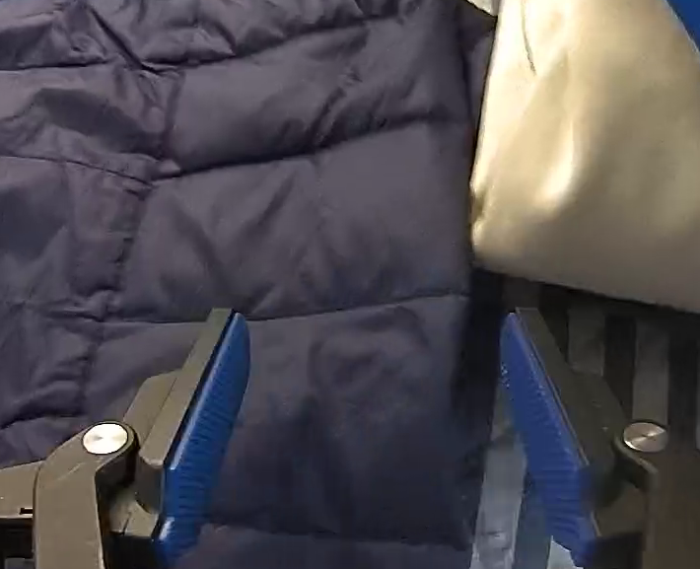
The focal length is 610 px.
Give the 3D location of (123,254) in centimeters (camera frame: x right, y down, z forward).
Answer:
(-7.5, -0.8, 19.2)

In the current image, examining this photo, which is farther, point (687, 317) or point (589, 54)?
point (687, 317)

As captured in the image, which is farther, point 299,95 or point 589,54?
point 299,95

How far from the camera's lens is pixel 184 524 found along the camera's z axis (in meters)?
0.071

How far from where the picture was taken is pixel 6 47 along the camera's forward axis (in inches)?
9.57

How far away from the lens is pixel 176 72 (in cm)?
21.8

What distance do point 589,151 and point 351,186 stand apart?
86 millimetres

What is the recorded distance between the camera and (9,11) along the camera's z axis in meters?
0.247

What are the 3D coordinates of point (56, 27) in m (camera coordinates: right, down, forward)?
(-0.139, -0.113, 0.241)

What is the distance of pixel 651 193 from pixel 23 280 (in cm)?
19.5

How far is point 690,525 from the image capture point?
0.060 m

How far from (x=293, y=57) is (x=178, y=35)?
55mm

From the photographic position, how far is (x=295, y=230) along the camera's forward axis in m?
0.183

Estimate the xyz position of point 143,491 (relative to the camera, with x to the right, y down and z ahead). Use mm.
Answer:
(-26, 27, 71)

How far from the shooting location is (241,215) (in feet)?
0.623

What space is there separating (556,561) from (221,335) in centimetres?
10.7

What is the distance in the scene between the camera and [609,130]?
108mm

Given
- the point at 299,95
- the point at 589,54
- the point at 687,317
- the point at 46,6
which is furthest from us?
the point at 46,6

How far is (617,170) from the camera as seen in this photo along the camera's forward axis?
0.108 metres

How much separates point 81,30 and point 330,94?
0.131m

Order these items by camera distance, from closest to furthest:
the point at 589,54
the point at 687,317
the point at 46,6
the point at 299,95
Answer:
the point at 589,54
the point at 687,317
the point at 299,95
the point at 46,6

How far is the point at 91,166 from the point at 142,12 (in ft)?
0.253
